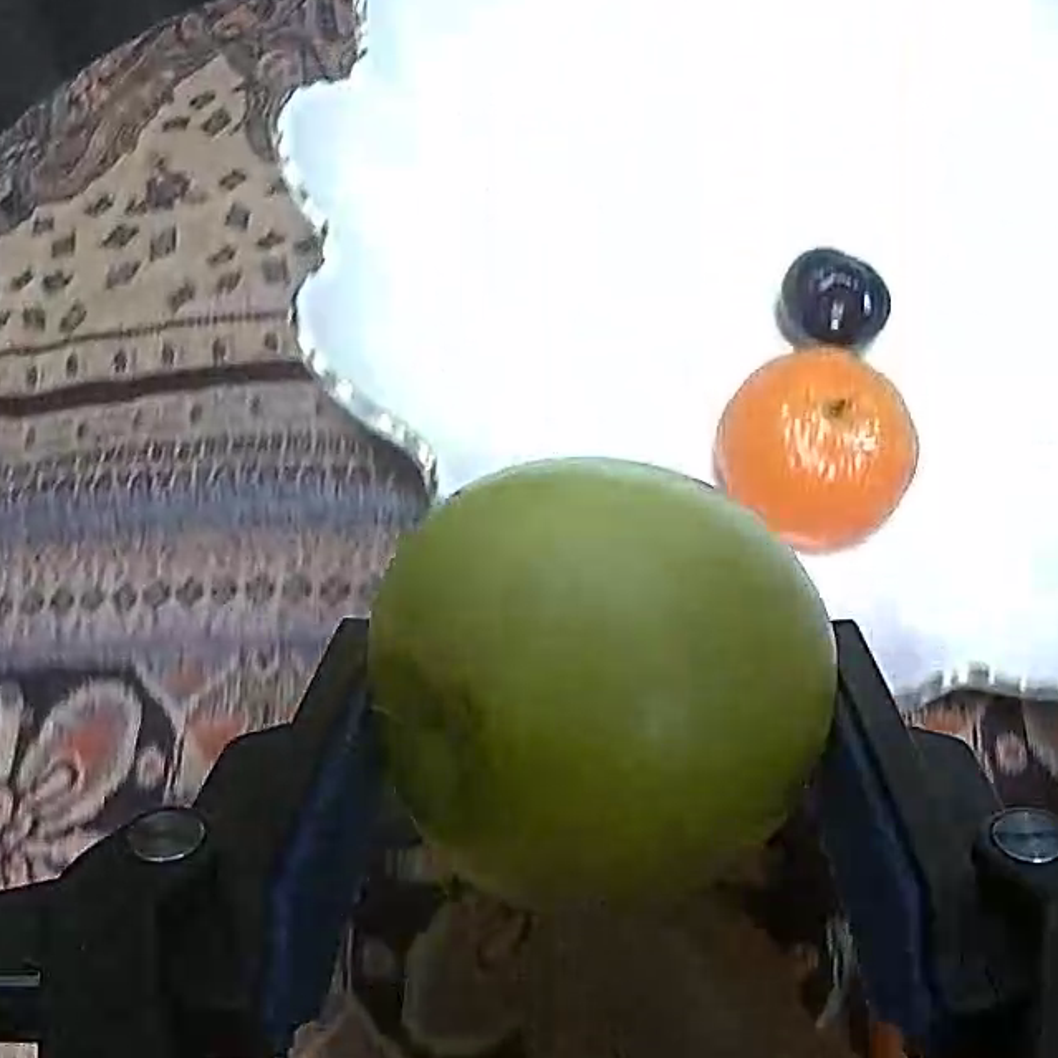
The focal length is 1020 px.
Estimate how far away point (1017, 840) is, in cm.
7.1
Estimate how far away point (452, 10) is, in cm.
27.5
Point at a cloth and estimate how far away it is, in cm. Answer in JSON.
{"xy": [106, 519], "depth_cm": 24.9}
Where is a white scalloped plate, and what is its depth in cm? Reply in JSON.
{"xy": [676, 70], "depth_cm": 31.0}
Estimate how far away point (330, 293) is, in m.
0.215
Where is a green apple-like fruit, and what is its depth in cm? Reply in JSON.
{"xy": [603, 668], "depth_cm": 8.3}
